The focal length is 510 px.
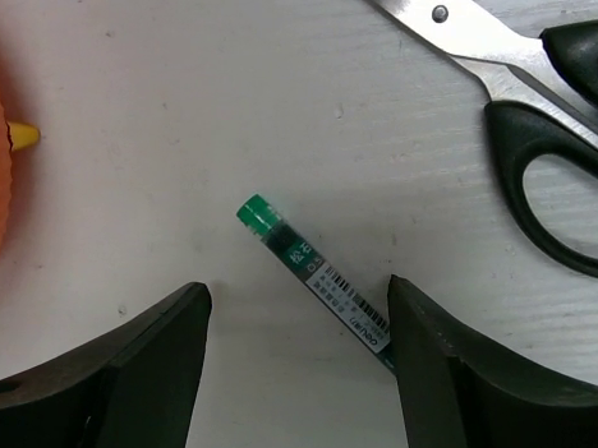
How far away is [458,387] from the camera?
0.253 ft

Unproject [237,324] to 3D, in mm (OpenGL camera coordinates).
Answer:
(-20, -33, -167)

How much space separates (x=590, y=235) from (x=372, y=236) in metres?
0.060

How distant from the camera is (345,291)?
0.155 meters

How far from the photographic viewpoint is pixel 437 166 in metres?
0.142

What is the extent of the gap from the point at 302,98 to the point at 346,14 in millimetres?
26

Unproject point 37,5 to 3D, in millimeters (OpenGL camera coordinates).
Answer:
(-82, 69, -161)

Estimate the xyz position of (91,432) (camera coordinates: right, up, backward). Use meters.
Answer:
(-0.030, -0.030, -0.074)

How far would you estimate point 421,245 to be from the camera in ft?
0.484

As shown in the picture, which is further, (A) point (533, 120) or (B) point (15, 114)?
(B) point (15, 114)

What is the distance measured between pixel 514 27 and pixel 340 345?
10.4cm

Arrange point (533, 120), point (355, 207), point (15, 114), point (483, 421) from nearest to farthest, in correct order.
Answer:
point (483, 421)
point (533, 120)
point (355, 207)
point (15, 114)

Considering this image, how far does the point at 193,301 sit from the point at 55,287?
78 millimetres

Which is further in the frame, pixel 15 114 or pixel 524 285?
pixel 15 114

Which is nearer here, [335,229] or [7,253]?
[335,229]

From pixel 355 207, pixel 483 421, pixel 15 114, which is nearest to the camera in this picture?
pixel 483 421

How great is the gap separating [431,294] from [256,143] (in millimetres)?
69

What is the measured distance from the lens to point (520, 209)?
0.436 feet

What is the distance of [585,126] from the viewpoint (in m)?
0.126

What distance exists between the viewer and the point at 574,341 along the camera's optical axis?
0.467 ft

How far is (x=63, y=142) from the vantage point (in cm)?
16.8

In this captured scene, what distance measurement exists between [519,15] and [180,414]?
0.430 feet

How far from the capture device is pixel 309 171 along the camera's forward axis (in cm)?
15.1
